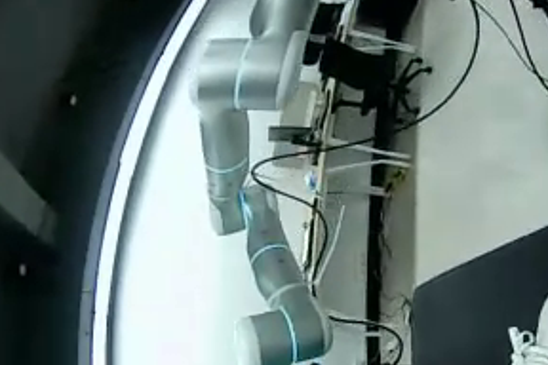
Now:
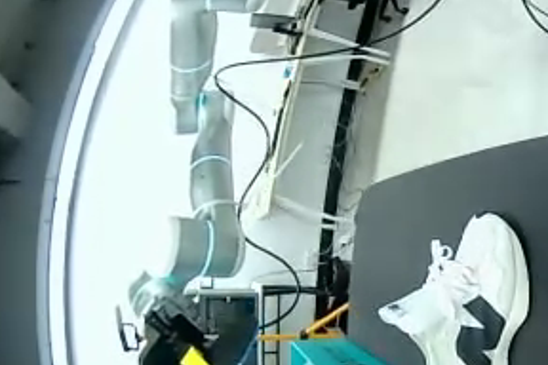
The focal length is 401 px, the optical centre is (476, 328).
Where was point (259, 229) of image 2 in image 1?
hidden
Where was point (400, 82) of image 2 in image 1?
[424, 182]
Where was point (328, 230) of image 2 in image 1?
[373, 338]
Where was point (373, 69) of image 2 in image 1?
[396, 172]
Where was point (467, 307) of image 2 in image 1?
out of view
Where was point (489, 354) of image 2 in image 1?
out of view
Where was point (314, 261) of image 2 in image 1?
out of view
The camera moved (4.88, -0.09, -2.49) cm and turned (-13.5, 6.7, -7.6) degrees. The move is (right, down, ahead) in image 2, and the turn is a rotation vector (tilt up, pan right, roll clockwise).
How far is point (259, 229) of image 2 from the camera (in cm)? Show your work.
Same point in image 1: hidden, so can't triangulate
Depth: about 294.1 cm
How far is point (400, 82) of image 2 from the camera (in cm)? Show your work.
Same point in image 1: (424, 182)
Lens distortion: too large to triangulate
Depth: about 249.1 cm
